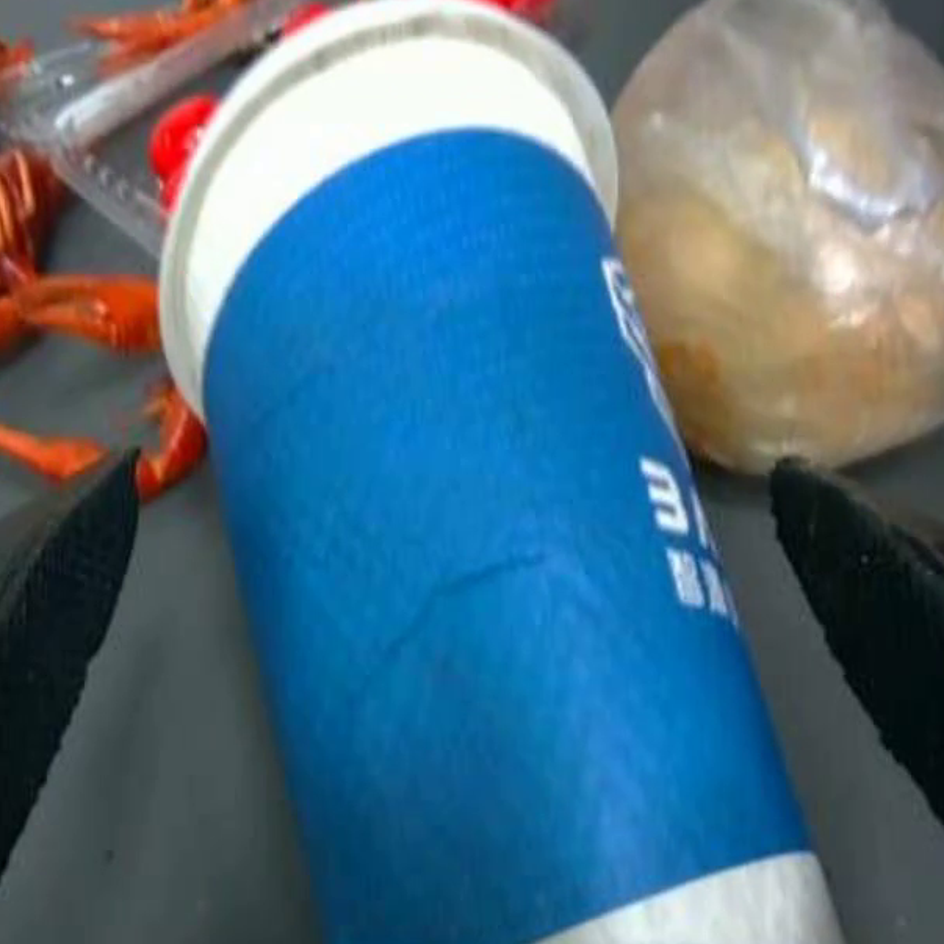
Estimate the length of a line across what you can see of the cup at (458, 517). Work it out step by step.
Real span ≈ 6.4 cm
Opposite edges: (240, 579), (681, 454)
Apparent span = sqrt((681 - 240)^2 + (579 - 454)^2) = 458 px
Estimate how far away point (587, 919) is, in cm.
7.3
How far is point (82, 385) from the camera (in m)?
0.23
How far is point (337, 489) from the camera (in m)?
0.10
